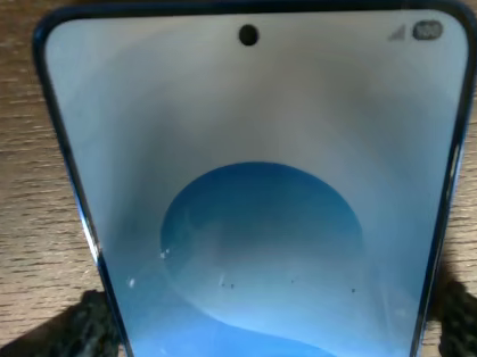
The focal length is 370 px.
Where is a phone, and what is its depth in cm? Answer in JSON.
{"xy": [261, 116], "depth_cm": 6.4}
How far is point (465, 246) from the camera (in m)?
0.088
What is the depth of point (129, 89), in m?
0.063
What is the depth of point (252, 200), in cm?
7.2
